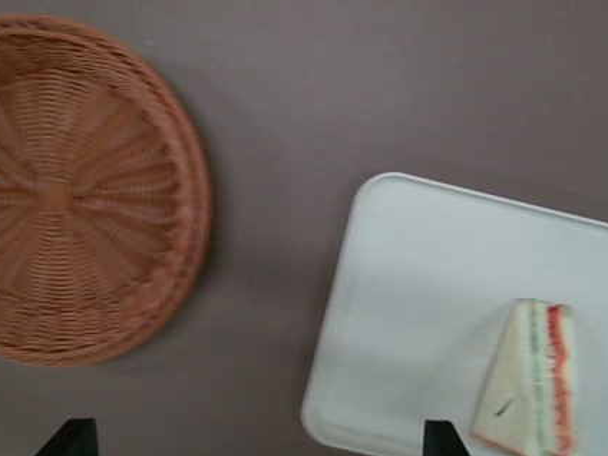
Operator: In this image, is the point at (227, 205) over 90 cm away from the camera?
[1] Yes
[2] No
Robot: 2
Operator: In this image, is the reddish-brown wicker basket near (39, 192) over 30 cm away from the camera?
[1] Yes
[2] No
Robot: 1
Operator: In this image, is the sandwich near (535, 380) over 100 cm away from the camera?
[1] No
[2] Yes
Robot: 1
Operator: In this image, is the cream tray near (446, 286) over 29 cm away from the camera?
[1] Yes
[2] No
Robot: 1
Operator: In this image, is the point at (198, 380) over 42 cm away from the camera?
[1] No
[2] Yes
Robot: 2
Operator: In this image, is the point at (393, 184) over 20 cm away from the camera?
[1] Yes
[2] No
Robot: 1
